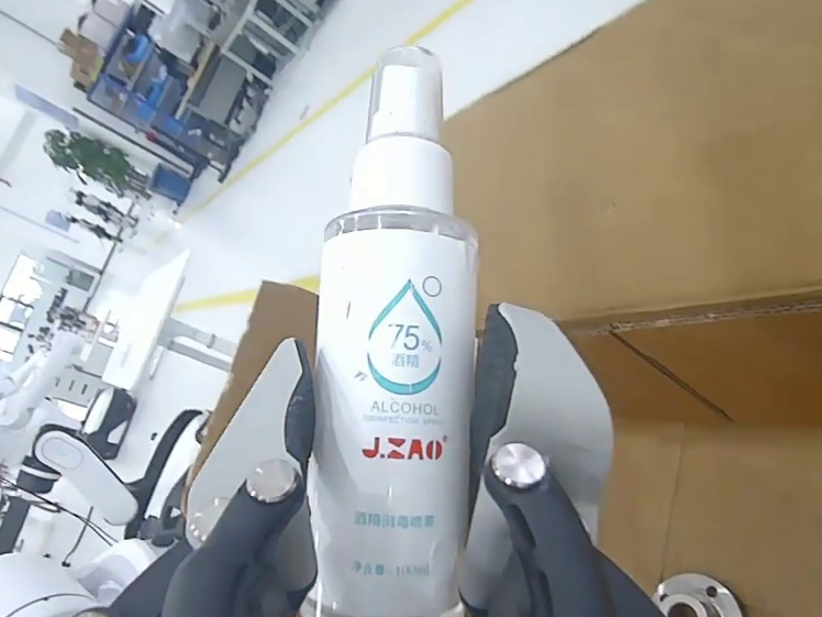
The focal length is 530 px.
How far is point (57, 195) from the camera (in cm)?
617.1
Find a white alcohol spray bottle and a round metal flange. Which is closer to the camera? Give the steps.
White alcohol spray bottle: at (393, 378), depth: about 11.0 cm
Round metal flange: at (697, 601), depth: about 30.7 cm
Depths: 11.0 < 30.7
Answer: white alcohol spray bottle
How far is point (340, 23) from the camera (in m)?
3.971
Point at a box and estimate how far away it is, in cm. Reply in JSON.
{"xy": [789, 173], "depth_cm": 17.0}
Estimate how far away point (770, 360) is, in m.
0.233
